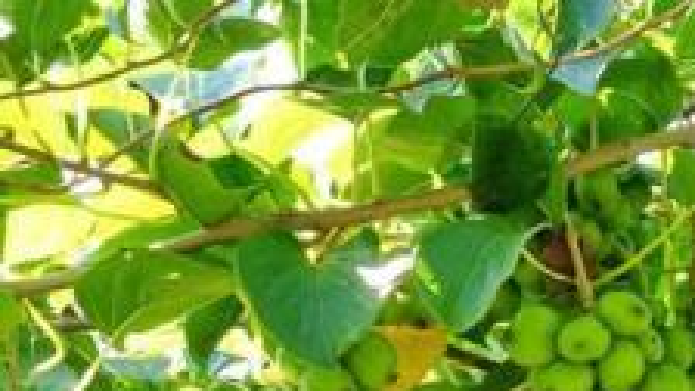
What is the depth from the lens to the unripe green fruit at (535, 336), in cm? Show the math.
Edges: (533, 304), (533, 369)
Physical span parallel to the image plane ≈ 4.1 cm
Span in the image = 369 - 304 = 65 px
Focal length ≈ 4290 px
Distance = focal length * physical span / span in the image = 4290 * 4.1 / 65 = 270.6 cm
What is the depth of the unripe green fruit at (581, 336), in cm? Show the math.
Edges: (556, 338), (612, 338)
Physical span parallel to the image plane ≈ 3.6 cm
Span in the image = 612 - 556 = 56 px
Distance = focal length * physical span / span in the image = 4290 * 3.6 / 56 = 275.8 cm
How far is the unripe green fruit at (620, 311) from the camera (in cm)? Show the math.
Edges: (596, 314), (651, 314)
Physical span parallel to the image plane ≈ 3.5 cm
Span in the image = 651 - 596 = 55 px
Distance = focal length * physical span / span in the image = 4290 * 3.5 / 55 = 273.0 cm
